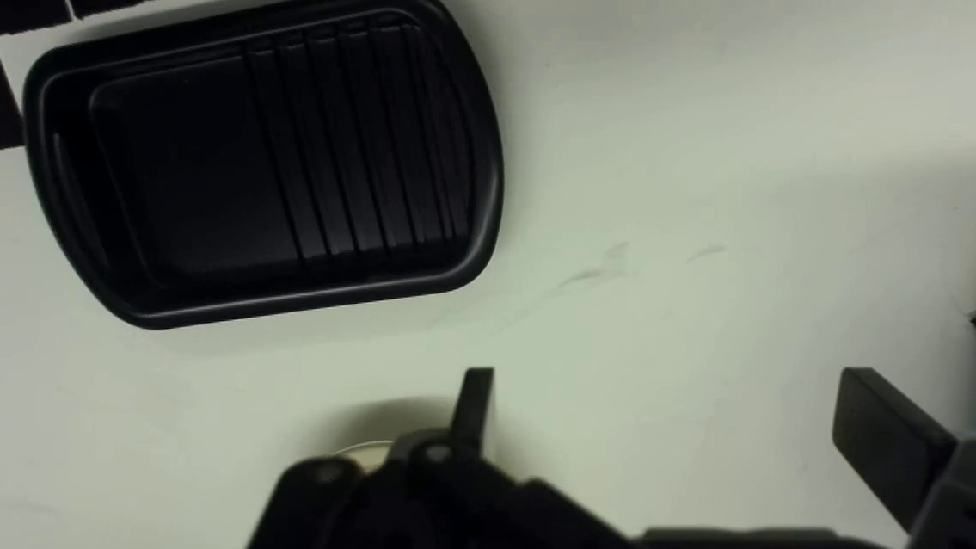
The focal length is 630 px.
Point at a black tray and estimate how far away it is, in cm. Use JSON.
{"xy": [193, 171], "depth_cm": 35.8}
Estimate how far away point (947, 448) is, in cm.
12.2
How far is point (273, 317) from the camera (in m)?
0.39
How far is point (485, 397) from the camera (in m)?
0.14
